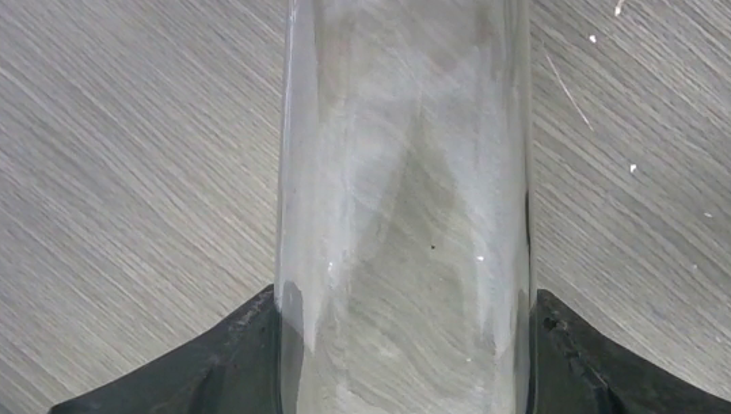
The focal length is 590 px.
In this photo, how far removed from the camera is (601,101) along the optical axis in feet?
0.783

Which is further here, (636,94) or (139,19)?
(139,19)

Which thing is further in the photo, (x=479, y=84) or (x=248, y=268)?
(x=248, y=268)

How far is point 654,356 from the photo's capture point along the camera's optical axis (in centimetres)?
24.0

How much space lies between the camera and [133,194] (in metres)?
0.286

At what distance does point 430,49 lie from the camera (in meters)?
0.136

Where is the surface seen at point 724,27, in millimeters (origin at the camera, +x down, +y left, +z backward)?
(-72, -145, -227)

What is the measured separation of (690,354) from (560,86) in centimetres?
12.7

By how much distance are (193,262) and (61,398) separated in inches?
4.03

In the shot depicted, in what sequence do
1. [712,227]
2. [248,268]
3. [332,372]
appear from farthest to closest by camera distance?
1. [248,268]
2. [712,227]
3. [332,372]

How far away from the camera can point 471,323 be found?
0.399 feet

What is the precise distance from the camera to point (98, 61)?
28.5 centimetres

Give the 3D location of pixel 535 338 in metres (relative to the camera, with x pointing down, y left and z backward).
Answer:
(0.030, -0.039, -0.129)

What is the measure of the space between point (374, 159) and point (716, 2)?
0.602 feet

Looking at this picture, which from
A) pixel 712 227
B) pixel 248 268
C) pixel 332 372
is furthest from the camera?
pixel 248 268

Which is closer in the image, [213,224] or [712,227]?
[712,227]

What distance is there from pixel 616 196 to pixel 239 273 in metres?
0.172

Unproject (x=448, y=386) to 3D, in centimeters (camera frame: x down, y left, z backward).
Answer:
(3.7, -1.7, -11.9)

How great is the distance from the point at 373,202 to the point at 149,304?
7.74 inches

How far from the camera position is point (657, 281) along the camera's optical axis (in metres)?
0.238

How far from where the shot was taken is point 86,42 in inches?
11.23

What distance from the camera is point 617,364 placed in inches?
3.61
